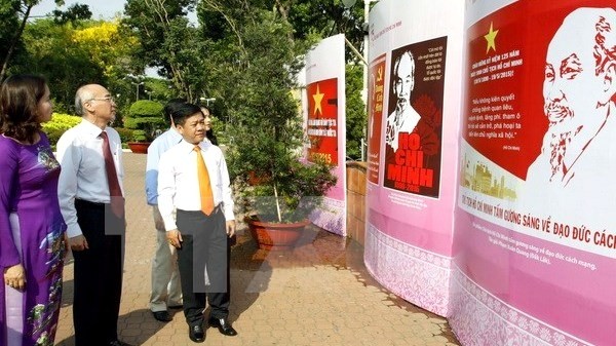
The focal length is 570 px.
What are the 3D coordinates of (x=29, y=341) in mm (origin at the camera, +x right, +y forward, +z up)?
(-1400, 2854, -846)

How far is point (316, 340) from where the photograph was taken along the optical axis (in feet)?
13.9

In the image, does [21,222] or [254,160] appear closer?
[21,222]

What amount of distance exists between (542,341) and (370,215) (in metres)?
3.03

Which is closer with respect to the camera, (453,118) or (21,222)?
(21,222)

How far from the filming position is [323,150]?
8188mm

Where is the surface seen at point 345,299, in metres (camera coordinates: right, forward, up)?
(0.35, 5.30, -1.18)

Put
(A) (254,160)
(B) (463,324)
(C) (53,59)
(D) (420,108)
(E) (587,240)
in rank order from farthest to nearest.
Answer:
(C) (53,59) → (A) (254,160) → (D) (420,108) → (B) (463,324) → (E) (587,240)

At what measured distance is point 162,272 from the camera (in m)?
4.70

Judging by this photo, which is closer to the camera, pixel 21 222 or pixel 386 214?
pixel 21 222

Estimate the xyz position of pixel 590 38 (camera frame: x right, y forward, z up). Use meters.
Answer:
(1.32, 2.65, 0.63)

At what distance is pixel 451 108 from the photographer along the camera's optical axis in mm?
4488

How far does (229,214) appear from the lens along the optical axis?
431 centimetres

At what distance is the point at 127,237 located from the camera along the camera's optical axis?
797 cm

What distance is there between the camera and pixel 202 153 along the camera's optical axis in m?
4.22

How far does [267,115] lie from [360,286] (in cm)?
276

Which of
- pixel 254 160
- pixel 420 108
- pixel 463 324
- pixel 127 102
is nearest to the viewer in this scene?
pixel 463 324

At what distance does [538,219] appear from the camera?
9.90ft

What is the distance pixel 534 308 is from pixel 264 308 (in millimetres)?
2542

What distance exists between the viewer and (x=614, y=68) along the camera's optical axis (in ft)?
8.32

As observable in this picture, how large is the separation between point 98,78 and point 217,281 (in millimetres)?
42142

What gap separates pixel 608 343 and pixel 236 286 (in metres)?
3.77

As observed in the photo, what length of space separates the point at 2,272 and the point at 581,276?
2747 millimetres
